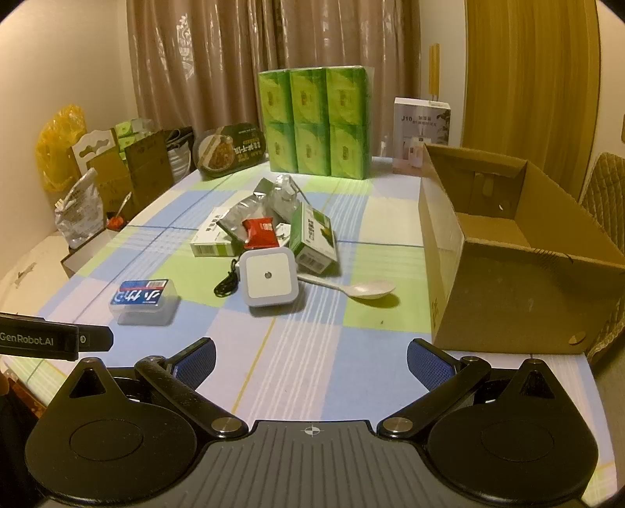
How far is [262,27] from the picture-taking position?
1.134 metres

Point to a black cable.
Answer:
[227,284]

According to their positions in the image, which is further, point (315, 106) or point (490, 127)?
point (490, 127)

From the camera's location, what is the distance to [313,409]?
9.14 inches

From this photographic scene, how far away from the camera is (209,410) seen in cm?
6.2

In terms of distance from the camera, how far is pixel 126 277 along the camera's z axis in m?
0.399

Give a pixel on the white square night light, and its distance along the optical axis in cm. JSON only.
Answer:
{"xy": [270, 277], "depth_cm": 32.4}

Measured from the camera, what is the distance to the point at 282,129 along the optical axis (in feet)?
2.065

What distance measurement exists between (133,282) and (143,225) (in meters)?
0.255

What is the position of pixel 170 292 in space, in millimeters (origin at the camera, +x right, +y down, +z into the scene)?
(-177, 27, 338)

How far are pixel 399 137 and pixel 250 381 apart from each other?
0.605 metres

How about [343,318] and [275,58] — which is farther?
[275,58]

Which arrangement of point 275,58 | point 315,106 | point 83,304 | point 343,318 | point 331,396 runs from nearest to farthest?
point 331,396
point 343,318
point 83,304
point 315,106
point 275,58

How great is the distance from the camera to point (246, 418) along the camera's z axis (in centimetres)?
22.6

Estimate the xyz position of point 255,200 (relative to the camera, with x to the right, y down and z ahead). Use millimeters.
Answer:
(-88, -111, 442)

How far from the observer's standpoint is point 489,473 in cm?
3.7

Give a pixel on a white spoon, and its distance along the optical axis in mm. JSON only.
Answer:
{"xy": [351, 288], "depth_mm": 353}

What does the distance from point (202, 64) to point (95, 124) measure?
770mm

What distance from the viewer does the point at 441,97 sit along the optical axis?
2.800 ft

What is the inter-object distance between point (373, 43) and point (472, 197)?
4.023ft

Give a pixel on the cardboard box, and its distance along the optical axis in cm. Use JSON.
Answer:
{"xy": [508, 281], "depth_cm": 20.6}
